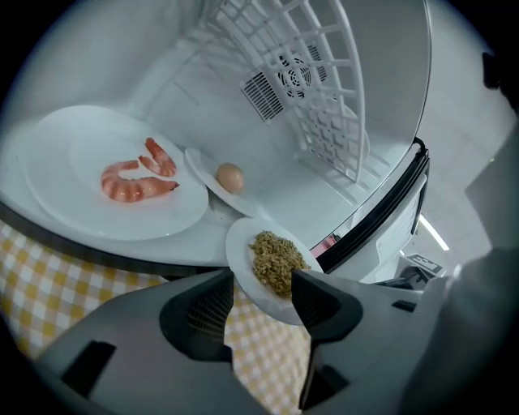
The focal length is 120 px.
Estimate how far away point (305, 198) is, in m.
0.261
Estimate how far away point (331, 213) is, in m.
0.222
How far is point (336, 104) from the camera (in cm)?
11.2
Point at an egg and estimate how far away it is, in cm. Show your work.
Position in the image: (229, 175)
Edges: (219, 166), (242, 188)
Size in pixels = sqrt((242 - 219)^2 + (188 - 166)^2) = 32 px
True size ≈ 5.0 cm
Depth = focal length * true size / size in pixels = 120 * 5.0 / 32 = 18.8 cm
